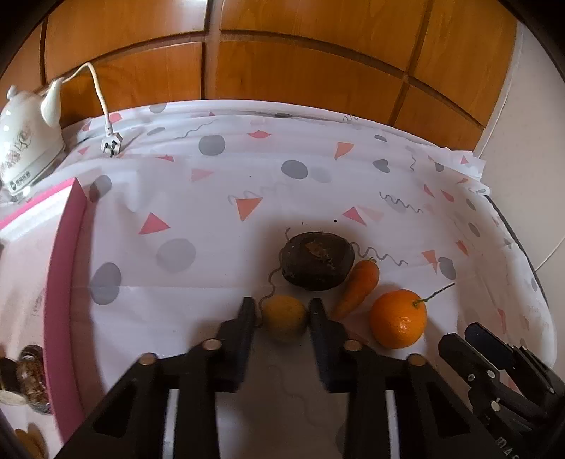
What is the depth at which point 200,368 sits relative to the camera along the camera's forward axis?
6.2 centimetres

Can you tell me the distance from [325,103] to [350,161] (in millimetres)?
174

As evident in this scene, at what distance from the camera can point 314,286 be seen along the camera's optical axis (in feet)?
0.415

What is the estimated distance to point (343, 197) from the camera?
0.218 meters

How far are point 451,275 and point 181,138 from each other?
1.115 feet

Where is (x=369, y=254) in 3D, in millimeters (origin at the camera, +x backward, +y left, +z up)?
(-171, -74, -7)

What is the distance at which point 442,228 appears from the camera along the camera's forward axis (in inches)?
8.70

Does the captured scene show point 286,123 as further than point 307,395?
Yes

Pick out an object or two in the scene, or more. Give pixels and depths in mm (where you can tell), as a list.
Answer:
- small yellow fruit (284,320): 104 mm
- carrot (358,287): 135 mm
- pink-rimmed tray (63,282)
- white kettle (25,141)
- dark brown fruit (317,260): 129 mm

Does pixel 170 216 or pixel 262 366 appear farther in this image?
pixel 170 216

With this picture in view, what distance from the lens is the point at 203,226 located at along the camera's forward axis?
160 mm

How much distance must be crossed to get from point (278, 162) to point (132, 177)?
16.0 centimetres

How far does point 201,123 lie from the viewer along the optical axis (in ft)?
0.882

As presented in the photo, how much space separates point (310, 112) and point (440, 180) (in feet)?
0.855

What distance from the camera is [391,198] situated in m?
0.236

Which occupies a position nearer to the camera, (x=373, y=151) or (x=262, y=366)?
(x=262, y=366)

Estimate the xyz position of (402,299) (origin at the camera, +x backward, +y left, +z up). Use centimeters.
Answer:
(-11.4, -7.4, -3.3)

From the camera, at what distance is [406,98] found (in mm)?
323
